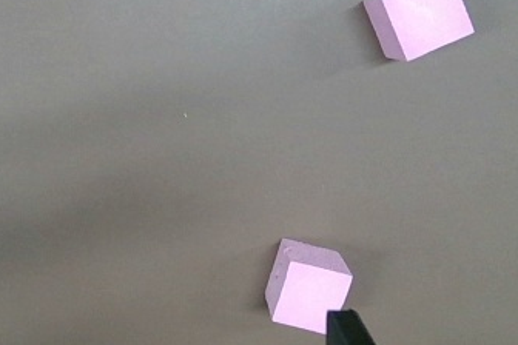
forward gripper travel left to the tilted pink block: 14.2 in.
the tilted pink block lateral position vs fingertips: Right: 4.7 in.
